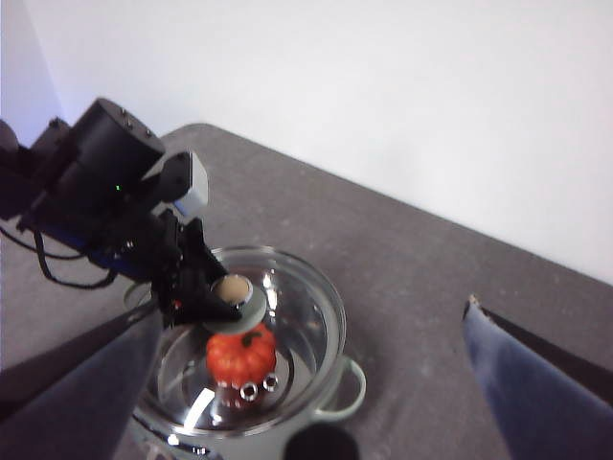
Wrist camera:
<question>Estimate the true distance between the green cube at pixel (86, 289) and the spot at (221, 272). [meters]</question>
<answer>Not in this picture</answer>
